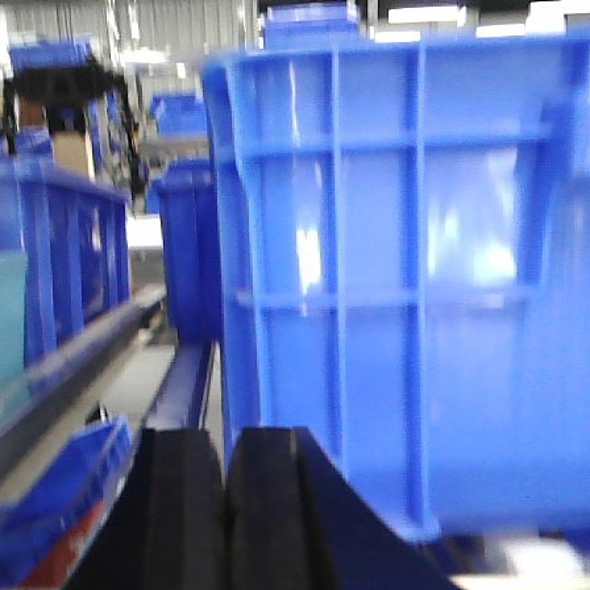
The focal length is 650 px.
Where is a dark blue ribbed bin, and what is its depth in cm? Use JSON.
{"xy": [432, 264], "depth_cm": 22.5}
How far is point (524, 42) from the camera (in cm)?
20.2
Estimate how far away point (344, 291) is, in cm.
23.0
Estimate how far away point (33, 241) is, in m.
0.525
